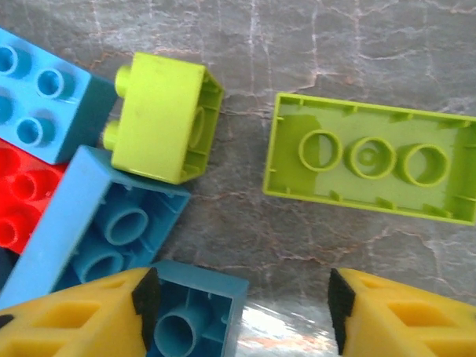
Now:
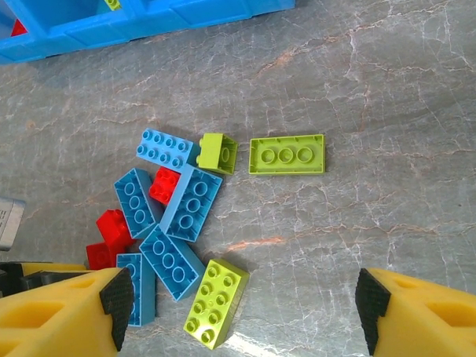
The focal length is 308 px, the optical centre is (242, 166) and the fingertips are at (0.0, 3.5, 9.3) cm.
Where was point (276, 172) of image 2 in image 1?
[339, 200]
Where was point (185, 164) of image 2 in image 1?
[69, 142]
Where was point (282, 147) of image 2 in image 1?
[361, 134]
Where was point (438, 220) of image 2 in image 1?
out of view
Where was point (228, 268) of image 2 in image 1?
out of view
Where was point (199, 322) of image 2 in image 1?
out of view
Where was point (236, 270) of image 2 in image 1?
out of view
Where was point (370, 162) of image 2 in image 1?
out of view
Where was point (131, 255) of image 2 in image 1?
out of view
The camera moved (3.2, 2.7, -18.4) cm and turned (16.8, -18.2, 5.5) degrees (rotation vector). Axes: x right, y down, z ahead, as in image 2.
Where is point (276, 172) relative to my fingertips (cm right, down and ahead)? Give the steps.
Same point in image 1: (339, 200)
Lens distortion: small
With the camera's turn undone = (339, 200) rotated by (-16.8, 18.2, -5.5) degrees = (488, 296)
Parallax in x = 488 - 276 = 212 px
Pixels from centre = 488 - 242 = 246 px
Depth = (focal length * move right - pixels from centre * move ahead) / parallax = (308 * 3.2 - 246 * (-18.4)) / 212 = (985.6 - (-4526.4)) / 212 = 5512 / 212 = 26.0 cm
Right of the camera = (x - centre x) * depth / focal length = (276 - 242) * 26.0 / 308 = 2.9 cm
Down from the camera = (y - centre y) * depth / focal length = (172 - 166) * 26.0 / 308 = 0.5 cm
From the fingertips = (right, down, depth) - fingertips = (2.9, 0.5, 26.0) - (0.0, 3.5, 9.3) = (2.9, -3.0, 16.7) cm
Between the fingers? no
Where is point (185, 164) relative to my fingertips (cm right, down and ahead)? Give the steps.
Same point in image 1: (69, 142)
Lens distortion: small
With the camera's turn undone = (69, 142) rotated by (-16.8, 18.2, -5.5) degrees = (182, 243)
Parallax in y = 243 - 164 = 79 px
Pixels from centre = 243 - 166 = 77 px
Depth = (focal length * move down - pixels from centre * move ahead) / parallax = (308 * 2.7 - 77 * (-18.4)) / 79 = (831.6 - (-1416.8)) / 79 = 2248.4 / 79 = 28.5 cm
Right of the camera = (x - centre x) * depth / focal length = (185 - 242) * 28.5 / 308 = -5.3 cm
Down from the camera = (y - centre y) * depth / focal length = (164 - 166) * 28.5 / 308 = -0.2 cm
From the fingertips = (right, down, depth) - fingertips = (-5.3, -0.2, 28.5) - (0.0, 3.5, 9.3) = (-5.3, -3.7, 19.2) cm
Between the fingers? no
